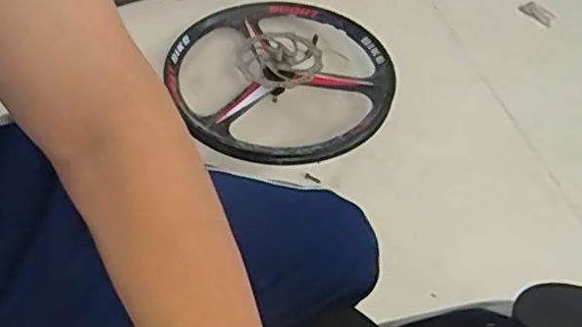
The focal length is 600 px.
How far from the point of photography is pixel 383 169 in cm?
113.2

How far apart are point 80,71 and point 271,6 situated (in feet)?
3.426

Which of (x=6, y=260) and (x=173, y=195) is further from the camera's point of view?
(x=6, y=260)

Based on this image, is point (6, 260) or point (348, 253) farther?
point (348, 253)

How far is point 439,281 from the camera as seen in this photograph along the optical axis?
105.2 centimetres

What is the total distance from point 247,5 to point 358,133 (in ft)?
1.339

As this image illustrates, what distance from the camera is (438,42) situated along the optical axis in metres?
1.400

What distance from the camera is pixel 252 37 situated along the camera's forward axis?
120.1cm

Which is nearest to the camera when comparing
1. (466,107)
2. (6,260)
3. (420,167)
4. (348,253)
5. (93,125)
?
(93,125)

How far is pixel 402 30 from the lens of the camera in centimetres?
139.6

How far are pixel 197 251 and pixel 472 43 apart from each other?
1225 mm

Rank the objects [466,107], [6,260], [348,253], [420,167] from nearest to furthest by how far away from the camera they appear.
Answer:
[6,260] < [348,253] < [420,167] < [466,107]

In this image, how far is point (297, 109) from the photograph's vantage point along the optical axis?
128.8cm

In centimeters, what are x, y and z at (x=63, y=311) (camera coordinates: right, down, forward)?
(-17.9, 11.7, 44.5)

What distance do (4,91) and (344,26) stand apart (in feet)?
3.453

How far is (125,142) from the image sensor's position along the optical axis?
0.859 feet

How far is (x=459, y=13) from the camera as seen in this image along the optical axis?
142.8 centimetres

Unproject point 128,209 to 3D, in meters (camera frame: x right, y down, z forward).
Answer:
(-0.077, 0.022, 0.274)

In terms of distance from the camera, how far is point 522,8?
1432mm

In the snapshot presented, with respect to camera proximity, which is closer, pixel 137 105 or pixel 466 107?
pixel 137 105

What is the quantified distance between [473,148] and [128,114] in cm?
109.5

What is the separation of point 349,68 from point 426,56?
21.0 centimetres

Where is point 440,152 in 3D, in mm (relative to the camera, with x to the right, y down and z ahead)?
(277, -18, 1234)
